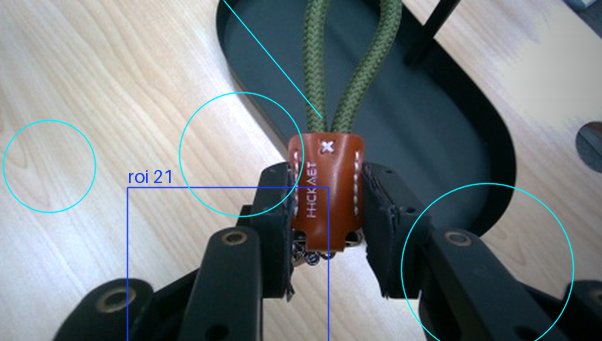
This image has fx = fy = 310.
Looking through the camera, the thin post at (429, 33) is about 24.4 centimeters away.
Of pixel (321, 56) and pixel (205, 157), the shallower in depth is pixel (321, 56).
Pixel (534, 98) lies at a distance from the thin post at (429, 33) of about 12.8 centimeters.
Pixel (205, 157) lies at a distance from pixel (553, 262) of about 30.5 centimeters.
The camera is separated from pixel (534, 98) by 28.4 centimeters.
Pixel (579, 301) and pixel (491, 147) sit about 24.1 centimeters from each other.
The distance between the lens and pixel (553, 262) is 25.6 centimeters.
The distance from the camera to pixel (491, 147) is 26.2 centimeters.
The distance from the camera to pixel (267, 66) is 28.0 centimeters.
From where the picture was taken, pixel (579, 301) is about 5.5 centimeters away.
